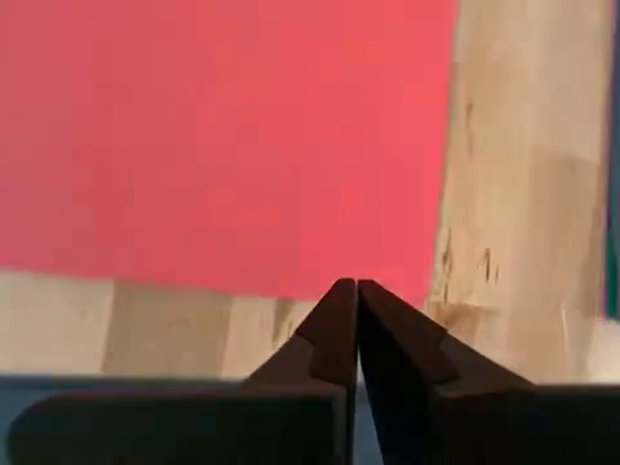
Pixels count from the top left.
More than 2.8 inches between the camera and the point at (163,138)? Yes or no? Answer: Yes
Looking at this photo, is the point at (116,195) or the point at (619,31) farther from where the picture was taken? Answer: The point at (619,31)
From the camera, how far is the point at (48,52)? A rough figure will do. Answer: 6 inches
